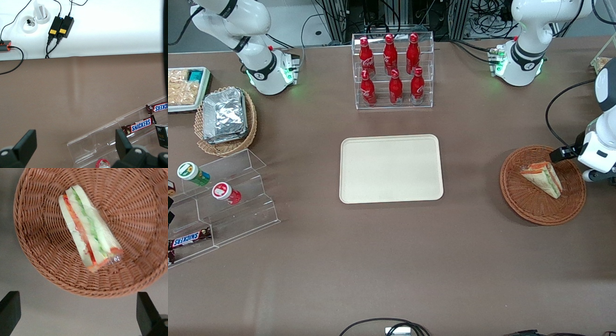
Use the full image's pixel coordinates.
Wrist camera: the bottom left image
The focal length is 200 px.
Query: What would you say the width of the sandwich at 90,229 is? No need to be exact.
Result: It measures about 5 centimeters.
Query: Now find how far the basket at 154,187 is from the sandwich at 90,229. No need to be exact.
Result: Just about 14 centimeters.
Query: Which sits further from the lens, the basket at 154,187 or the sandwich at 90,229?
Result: The farther one is the basket.
